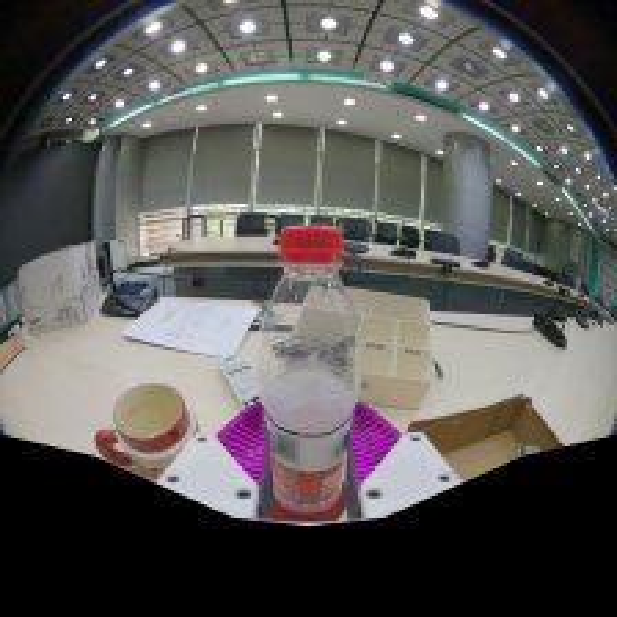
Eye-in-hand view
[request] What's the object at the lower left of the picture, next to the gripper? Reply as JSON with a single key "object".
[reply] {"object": "red and white mug"}
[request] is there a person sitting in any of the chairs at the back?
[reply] No, nobody is visible.
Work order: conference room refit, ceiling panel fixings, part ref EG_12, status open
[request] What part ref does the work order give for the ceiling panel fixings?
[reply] The part ref for the ceiling panel fixings is EG_12.
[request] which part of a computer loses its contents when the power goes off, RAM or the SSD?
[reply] RAM
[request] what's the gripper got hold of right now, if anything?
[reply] A clear plastic bottle with a red cap
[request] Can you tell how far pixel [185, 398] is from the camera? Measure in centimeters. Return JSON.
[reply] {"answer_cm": 30.6}
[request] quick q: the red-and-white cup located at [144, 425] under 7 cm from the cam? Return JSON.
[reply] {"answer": false}
